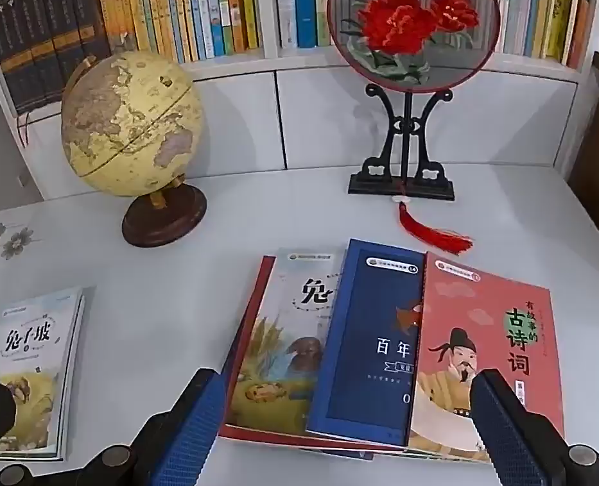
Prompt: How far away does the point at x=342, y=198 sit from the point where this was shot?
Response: 568mm

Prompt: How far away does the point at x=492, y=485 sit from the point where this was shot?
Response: 263mm

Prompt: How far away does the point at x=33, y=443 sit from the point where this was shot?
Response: 309mm

